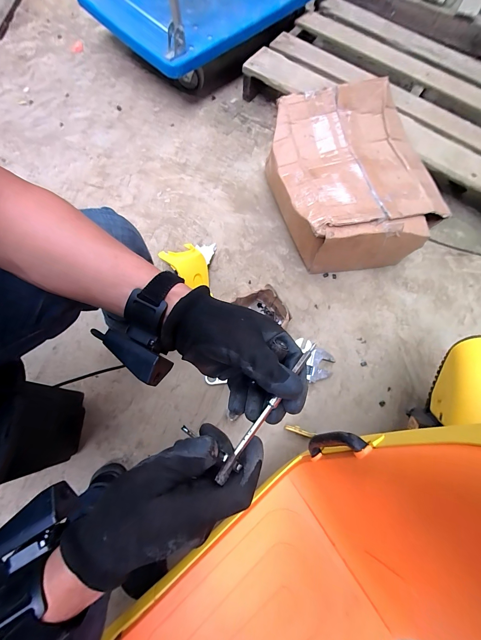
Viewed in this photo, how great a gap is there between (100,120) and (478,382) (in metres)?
1.360

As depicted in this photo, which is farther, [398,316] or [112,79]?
[112,79]

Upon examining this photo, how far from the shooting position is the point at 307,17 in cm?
107.7

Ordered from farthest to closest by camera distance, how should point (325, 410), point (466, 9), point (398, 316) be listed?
1. point (466, 9)
2. point (398, 316)
3. point (325, 410)

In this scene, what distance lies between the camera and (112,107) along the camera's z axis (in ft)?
3.425

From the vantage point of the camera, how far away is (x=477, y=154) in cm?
90.2

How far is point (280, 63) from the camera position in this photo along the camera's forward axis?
1000 millimetres

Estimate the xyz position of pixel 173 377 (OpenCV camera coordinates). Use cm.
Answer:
(-18.0, 15.4, 73.9)

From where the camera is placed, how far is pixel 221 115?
41.39 inches

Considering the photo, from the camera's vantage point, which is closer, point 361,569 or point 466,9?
point 361,569

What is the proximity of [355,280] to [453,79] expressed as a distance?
0.924m

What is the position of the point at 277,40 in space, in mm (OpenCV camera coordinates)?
(136, -1032, 1012)

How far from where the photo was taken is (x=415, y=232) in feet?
2.262

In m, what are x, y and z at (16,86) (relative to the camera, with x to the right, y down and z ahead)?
(-0.859, -0.898, 1.055)

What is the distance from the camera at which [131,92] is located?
1.075 meters

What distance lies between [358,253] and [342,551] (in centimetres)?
65.9

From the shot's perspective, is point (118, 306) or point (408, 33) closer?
point (118, 306)

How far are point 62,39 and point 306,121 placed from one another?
1184mm

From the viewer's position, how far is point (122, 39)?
959 mm

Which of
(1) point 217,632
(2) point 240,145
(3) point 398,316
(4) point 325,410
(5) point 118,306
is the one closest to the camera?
(5) point 118,306

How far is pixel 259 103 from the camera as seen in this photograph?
1.079m

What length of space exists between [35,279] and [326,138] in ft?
2.655

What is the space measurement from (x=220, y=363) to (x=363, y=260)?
0.703 meters
